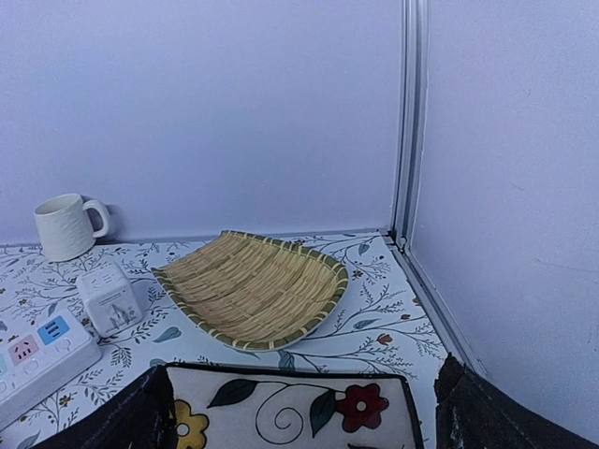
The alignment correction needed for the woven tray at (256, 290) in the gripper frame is 51 mm to the left and 135 mm down.
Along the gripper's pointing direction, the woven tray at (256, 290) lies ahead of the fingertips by 229 mm.
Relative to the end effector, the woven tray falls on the left.
